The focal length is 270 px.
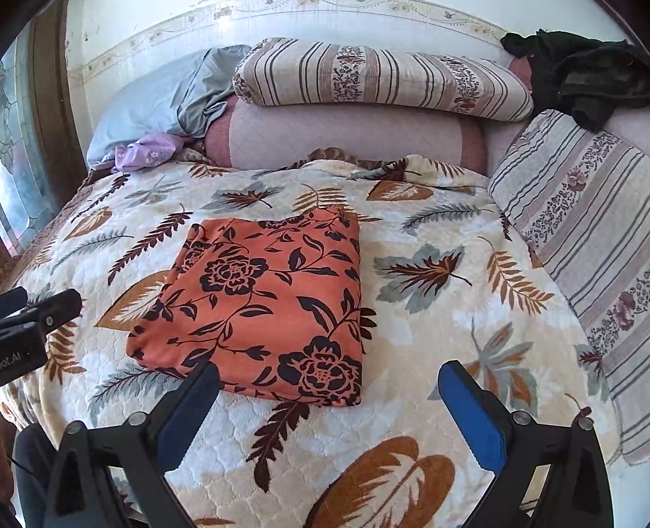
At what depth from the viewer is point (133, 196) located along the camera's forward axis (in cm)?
53.5

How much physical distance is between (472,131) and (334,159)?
41.6 cm

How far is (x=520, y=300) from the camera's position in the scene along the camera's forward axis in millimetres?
325

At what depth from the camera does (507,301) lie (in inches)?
12.85

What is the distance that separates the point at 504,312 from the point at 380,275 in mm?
194

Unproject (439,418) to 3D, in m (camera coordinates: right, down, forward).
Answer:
(0.114, 0.151, 0.212)

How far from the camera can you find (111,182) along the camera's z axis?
58.6 cm

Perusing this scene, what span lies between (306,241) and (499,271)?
321 millimetres

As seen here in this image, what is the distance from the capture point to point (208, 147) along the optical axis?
652mm

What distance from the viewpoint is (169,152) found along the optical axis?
587 mm

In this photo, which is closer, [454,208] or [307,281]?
[307,281]

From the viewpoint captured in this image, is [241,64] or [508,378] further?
[241,64]

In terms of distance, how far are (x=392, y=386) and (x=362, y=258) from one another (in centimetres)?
20.0

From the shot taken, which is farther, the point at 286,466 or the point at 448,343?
the point at 448,343

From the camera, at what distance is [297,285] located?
282 mm

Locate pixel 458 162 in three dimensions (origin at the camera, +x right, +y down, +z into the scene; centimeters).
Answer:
(35.9, -28.2, 61.5)

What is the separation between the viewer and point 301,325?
0.800 feet

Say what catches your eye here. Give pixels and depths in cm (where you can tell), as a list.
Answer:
- dark garment (588, 79)
- pink bolster (347, 139): 60.8 cm
